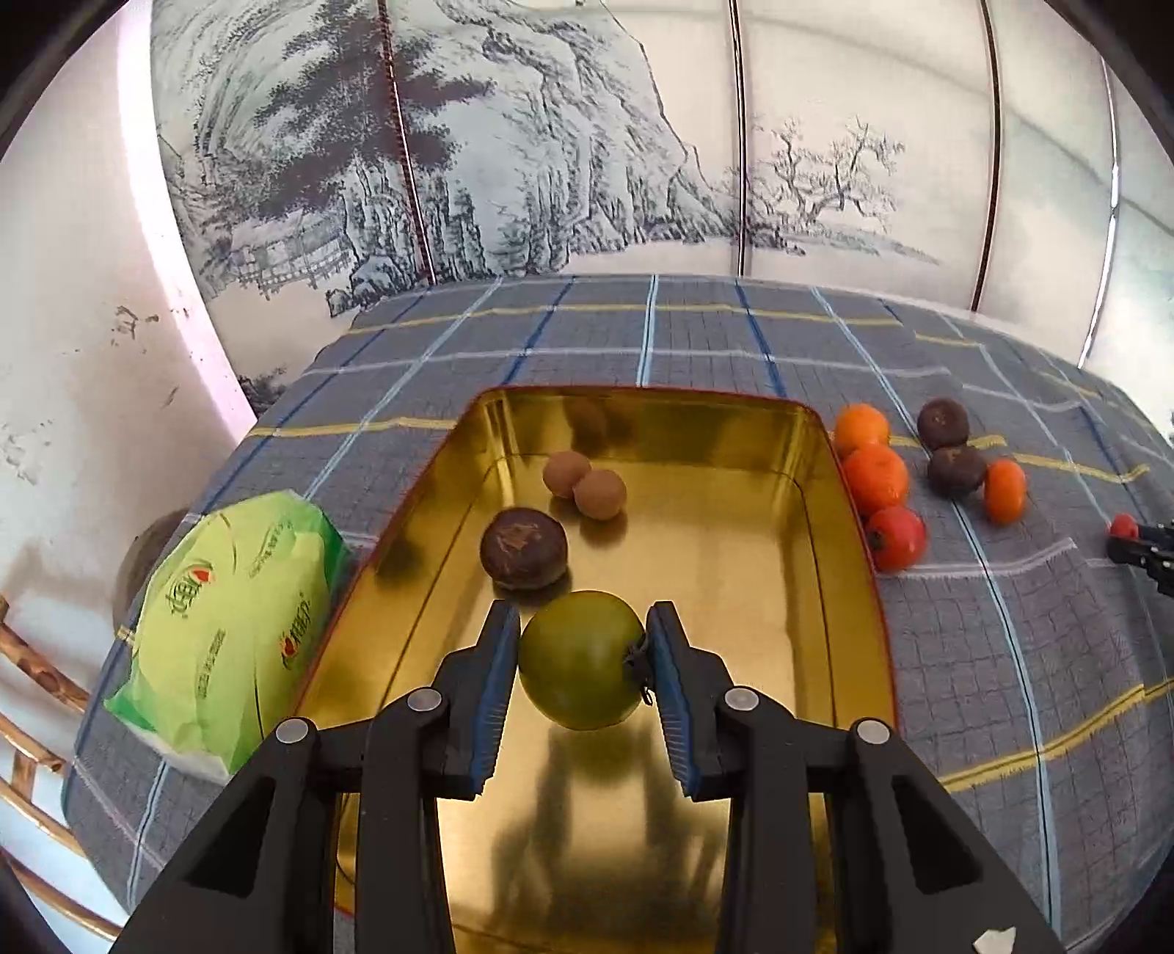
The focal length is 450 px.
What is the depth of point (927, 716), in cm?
12.8
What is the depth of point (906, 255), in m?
0.532
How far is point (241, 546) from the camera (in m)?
0.152
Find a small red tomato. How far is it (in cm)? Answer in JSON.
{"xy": [897, 538], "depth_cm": 16.7}
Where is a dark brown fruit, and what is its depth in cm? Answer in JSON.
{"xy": [523, 550], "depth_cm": 18.6}
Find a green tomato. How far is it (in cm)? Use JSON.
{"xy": [580, 662], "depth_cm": 10.7}
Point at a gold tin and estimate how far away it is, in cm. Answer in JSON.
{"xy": [829, 588], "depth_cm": 16.6}
